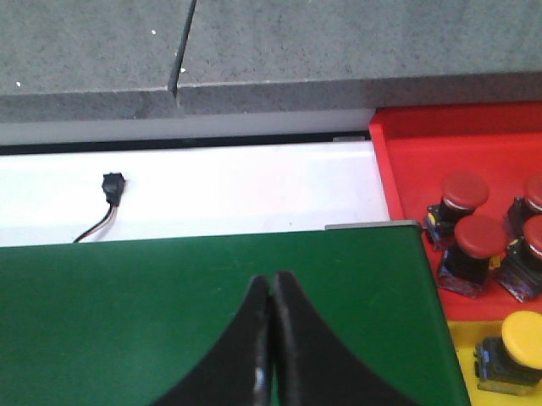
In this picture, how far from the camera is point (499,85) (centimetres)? About 42.4 centimetres from the camera.
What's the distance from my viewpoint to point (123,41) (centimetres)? 48.8 centimetres, roughly.
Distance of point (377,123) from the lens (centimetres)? 47.1 centimetres, roughly.
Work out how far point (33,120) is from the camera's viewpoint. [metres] I'd say 0.465 metres.
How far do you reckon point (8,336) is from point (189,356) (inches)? I'd say 5.2 inches.
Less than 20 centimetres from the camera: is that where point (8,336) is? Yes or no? no
